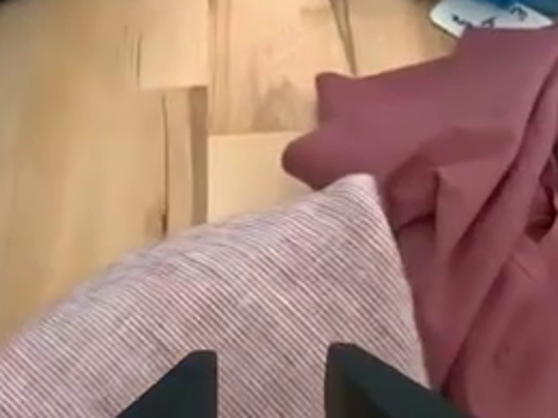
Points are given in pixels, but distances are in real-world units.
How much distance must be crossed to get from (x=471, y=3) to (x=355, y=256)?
231mm

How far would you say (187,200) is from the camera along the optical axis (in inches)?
11.78

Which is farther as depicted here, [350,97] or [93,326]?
[350,97]

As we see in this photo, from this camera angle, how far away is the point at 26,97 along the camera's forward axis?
1.093 feet

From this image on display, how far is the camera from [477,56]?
310 mm

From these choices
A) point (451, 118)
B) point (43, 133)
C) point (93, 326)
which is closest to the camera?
point (93, 326)

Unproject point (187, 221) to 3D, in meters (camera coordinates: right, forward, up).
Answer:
(-0.039, 0.293, -0.006)

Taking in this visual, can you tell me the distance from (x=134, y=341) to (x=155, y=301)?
0.034 feet

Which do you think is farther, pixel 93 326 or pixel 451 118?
pixel 451 118

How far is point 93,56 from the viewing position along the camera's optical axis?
1.140 ft

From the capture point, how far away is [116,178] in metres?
0.306

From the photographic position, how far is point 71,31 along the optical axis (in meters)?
0.357

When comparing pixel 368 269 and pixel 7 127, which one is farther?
pixel 7 127

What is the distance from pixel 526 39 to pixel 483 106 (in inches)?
2.12

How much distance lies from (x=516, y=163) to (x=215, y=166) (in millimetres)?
127

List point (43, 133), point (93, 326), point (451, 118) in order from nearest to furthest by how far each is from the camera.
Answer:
1. point (93, 326)
2. point (451, 118)
3. point (43, 133)

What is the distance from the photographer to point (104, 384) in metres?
0.147

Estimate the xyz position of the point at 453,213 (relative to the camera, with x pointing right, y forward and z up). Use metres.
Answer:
(0.055, 0.228, -0.002)

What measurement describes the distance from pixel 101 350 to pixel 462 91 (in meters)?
0.197

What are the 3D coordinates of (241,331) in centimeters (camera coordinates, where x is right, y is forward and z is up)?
(-0.9, 15.4, -2.8)

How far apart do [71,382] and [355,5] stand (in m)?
0.273

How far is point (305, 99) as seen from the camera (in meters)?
0.330

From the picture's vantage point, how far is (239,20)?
1.183ft
